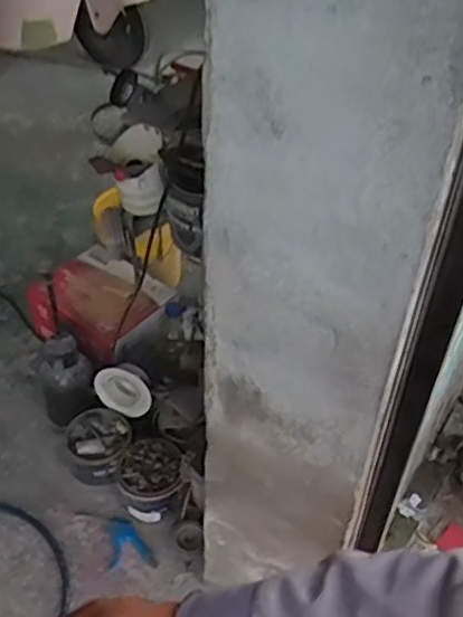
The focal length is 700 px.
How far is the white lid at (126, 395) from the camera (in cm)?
164.3
